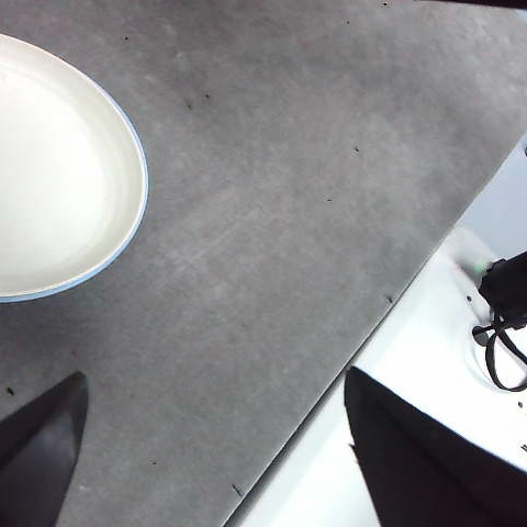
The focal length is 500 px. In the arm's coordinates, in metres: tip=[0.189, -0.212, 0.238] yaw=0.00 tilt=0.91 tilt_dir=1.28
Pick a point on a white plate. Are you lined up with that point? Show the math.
White plate: pixel (6, 180)
Where the gripper would land if it went straight down: (96, 475)
Gap right in the image: about -0.085 m
Gap up in the image: about 0.181 m
Image right, in the arm's axes = (cos(yaw), sin(yaw)) = (cos(0.00), sin(0.00)) = (1.000, 0.000)
Image up, in the arm's axes = (-sin(yaw), cos(yaw)) = (0.000, 1.000)
Move = gap right * image right + gap up * image up = -0.085 * (1.000, 0.000) + 0.181 * (0.000, 1.000) = (-0.085, 0.181) m
Target = tip + move = (0.189, -0.212) + (-0.085, 0.181) = (0.104, -0.031) m
Length of the move = sqrt((-0.085)^2 + 0.181^2) = 0.200 m
Lined up (within 0.02 m)? 0.200 >= 0.02, so no
